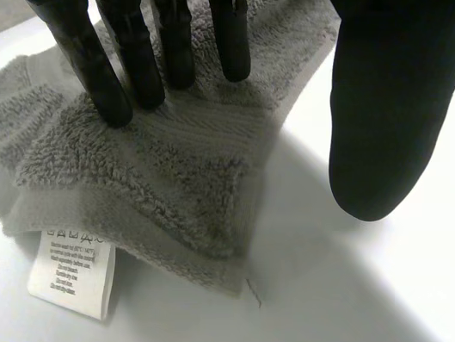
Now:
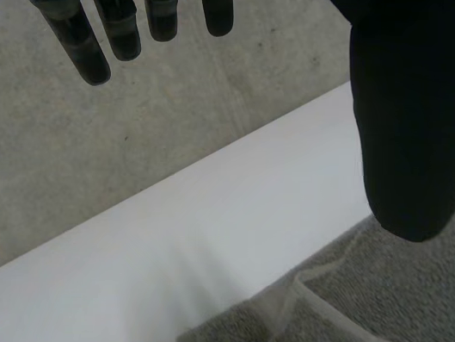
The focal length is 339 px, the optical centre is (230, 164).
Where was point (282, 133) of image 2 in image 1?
out of view
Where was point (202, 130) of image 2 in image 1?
out of view
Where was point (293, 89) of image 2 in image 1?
out of view
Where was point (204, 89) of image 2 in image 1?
out of view
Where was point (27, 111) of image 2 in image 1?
out of view
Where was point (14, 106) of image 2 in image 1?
out of view
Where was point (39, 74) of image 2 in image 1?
out of view
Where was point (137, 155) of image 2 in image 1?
out of view
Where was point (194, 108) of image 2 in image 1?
out of view
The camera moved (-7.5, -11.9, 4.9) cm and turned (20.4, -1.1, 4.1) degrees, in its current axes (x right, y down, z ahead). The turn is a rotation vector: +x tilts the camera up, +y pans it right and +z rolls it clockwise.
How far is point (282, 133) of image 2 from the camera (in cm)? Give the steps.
Same point in image 1: out of view, so can't triangulate
Depth ≈ 61.6 cm
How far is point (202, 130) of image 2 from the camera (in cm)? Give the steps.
Same point in image 1: out of view, so can't triangulate
Depth ≈ 65.1 cm
